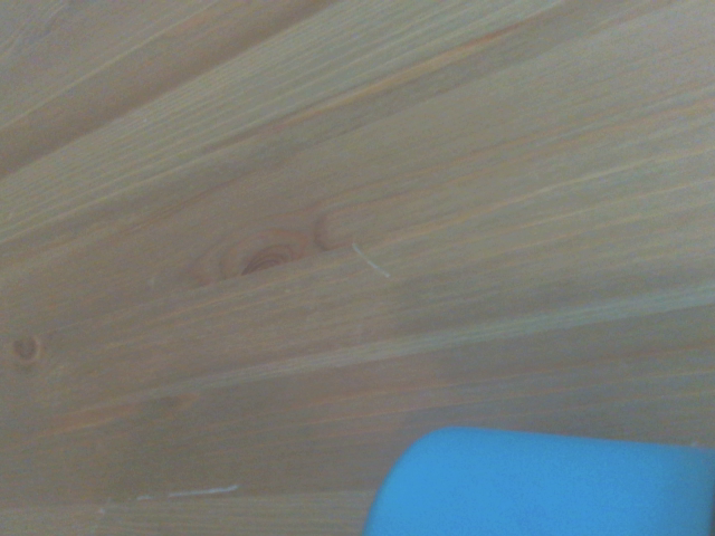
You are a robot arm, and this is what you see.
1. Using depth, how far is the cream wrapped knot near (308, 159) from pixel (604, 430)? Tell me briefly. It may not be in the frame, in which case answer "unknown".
unknown
